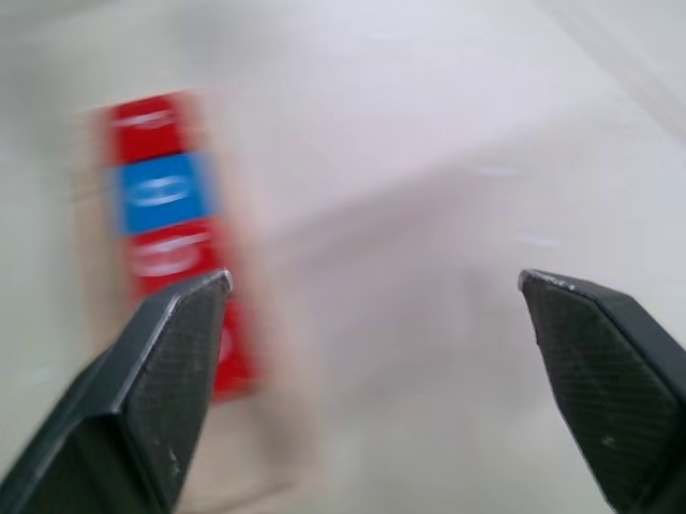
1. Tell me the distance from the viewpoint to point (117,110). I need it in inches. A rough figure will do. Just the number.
6
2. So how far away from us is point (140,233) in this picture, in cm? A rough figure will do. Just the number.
14
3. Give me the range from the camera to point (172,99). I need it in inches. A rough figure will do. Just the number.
6
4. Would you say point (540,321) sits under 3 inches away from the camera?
No.
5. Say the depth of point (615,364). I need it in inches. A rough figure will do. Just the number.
3
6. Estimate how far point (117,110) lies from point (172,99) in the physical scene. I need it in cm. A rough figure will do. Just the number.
2
